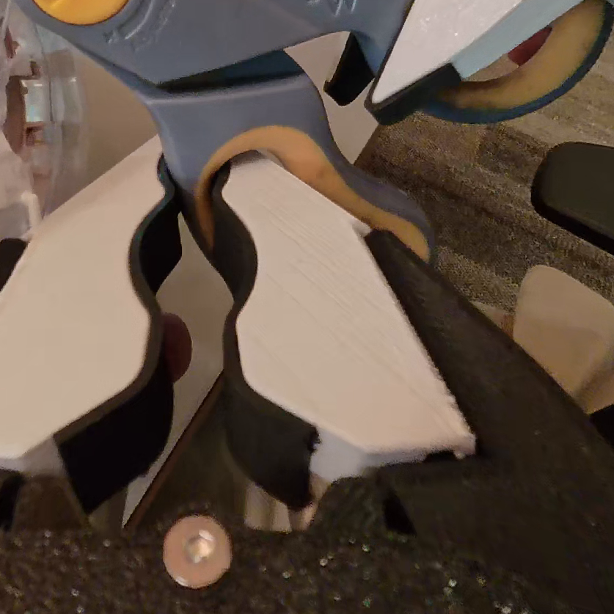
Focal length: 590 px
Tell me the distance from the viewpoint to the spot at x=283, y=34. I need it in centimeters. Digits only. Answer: 9.8
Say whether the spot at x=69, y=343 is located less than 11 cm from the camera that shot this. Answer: Yes.
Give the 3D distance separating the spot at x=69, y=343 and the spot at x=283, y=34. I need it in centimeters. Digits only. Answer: 6.4
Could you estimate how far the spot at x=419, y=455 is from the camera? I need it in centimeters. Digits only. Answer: 7.2
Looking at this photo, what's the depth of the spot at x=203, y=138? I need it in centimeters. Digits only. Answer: 10.3
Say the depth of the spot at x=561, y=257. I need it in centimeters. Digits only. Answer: 124.6
